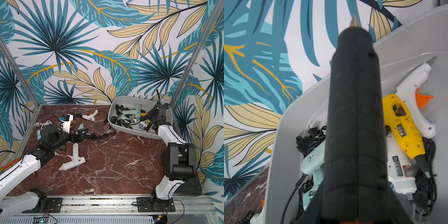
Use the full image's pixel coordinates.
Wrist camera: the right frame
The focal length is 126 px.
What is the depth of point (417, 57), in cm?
25.7
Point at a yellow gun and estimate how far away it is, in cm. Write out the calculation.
Pixel: (403, 124)
Edge pixels: (397, 142), (418, 130)
Size in pixels = √((418 − 397)² + (142 − 130)²) = 24 px
Actual size ≈ 3.7 cm
Distance = focal length × actual size ÷ size in pixels = 126 × 3.7 ÷ 24 = 19.4 cm
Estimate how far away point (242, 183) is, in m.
0.559
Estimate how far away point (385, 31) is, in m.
0.320
